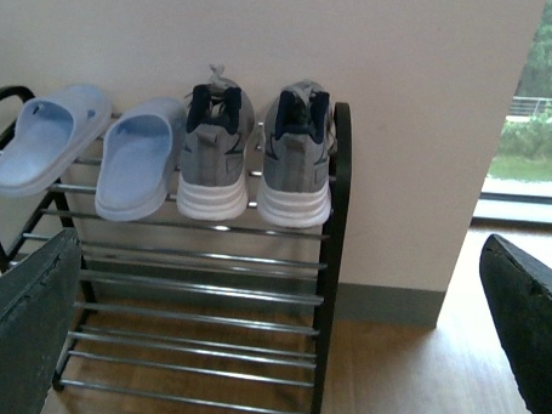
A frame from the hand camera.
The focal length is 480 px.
1. Teleop here, how wide is the sneaker at (221, 114) so I can set the jaws (millimetres)?
68
2. Depth to the rack, please. [millimetres]
992
3. what depth is the sneaker at (221, 114) at
[millimetres]
567
4. length the sneaker at (221, 114) please
[millimetres]
184
